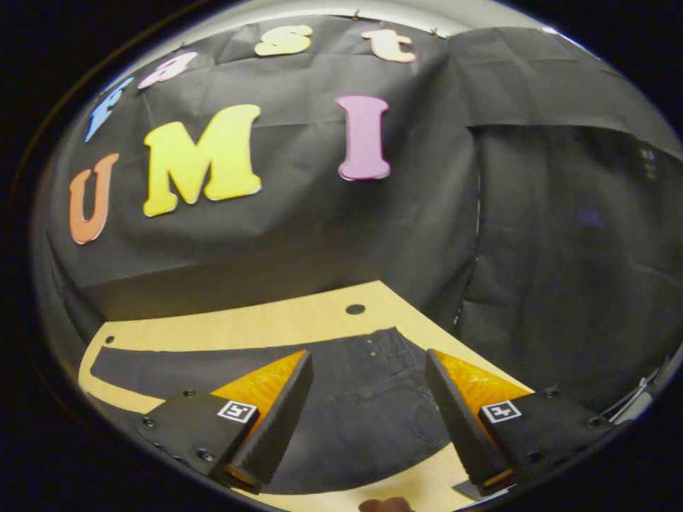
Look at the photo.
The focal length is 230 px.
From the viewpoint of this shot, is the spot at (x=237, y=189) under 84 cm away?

Yes

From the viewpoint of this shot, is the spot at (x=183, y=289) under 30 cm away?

No

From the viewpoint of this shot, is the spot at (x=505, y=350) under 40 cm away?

No

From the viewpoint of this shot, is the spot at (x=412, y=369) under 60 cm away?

Yes

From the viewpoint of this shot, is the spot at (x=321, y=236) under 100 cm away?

Yes

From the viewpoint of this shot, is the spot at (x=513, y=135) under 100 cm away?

Yes

